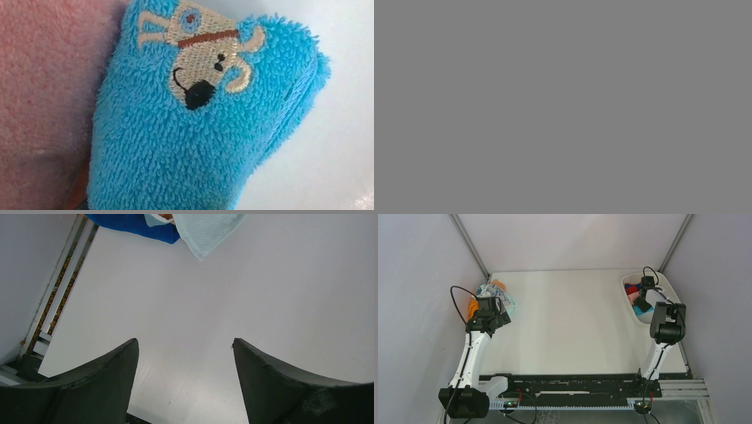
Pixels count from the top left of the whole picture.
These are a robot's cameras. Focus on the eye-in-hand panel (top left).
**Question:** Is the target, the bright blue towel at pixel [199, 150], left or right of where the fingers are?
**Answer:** right

